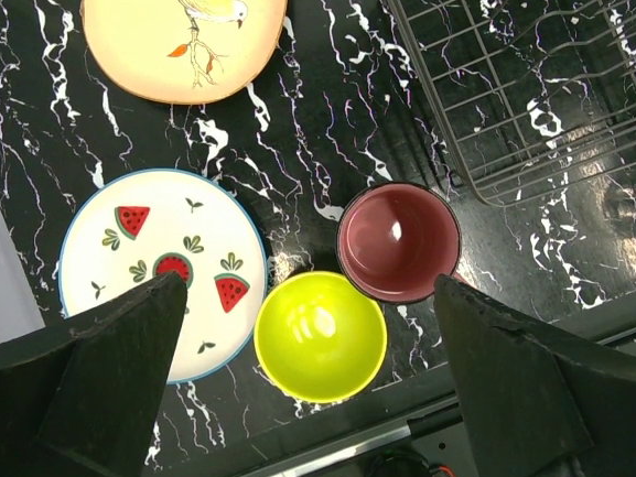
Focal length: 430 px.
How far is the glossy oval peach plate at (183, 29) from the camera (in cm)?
41.2
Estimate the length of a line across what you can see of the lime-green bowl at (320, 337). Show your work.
Real size ≈ 11.0 cm
Edges: (268, 296), (370, 380)
Size in pixels = √((370 - 268)² + (380 - 296)²) = 132 px
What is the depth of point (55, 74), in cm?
43.5
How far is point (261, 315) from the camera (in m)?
0.364
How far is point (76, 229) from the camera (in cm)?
41.5
